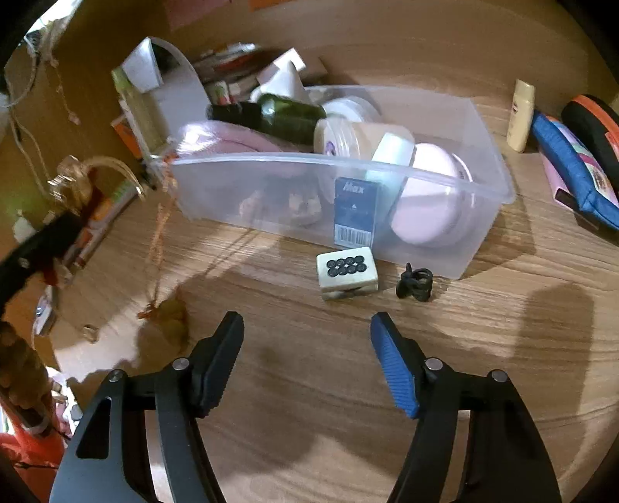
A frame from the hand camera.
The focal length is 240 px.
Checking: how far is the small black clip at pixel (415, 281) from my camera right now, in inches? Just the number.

4.8

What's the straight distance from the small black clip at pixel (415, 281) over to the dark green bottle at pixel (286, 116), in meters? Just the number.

0.146

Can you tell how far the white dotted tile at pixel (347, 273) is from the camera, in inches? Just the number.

5.3

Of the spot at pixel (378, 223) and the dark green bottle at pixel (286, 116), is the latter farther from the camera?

Yes

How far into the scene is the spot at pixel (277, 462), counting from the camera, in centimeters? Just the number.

8.9

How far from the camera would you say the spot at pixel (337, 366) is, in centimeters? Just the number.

11.8

